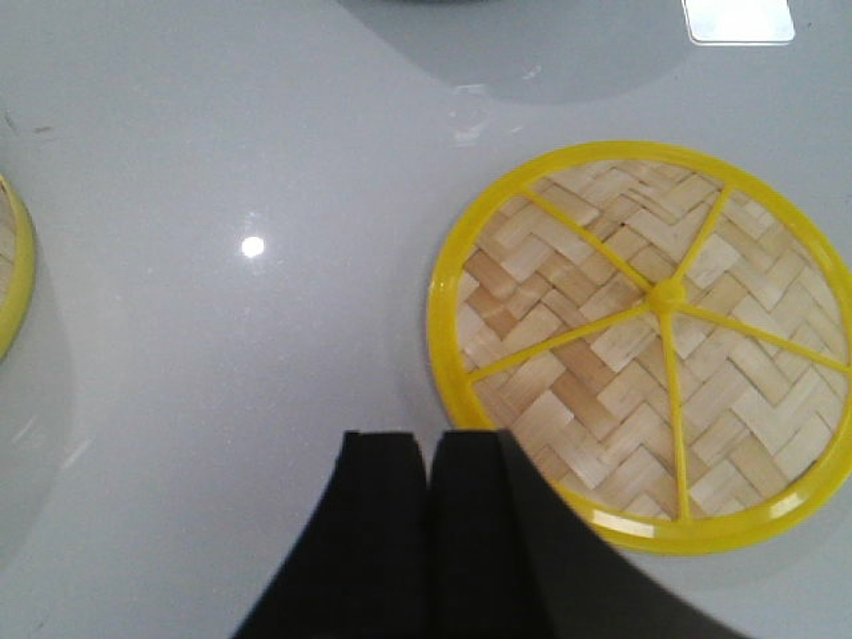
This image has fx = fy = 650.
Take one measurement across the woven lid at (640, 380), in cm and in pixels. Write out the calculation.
Physical size ≈ 21.7 cm
Edges: (640, 143), (640, 549)
Apparent size = 549 - 143 = 406 px
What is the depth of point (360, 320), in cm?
35.2
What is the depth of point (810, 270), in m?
0.337
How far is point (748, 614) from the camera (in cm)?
29.4
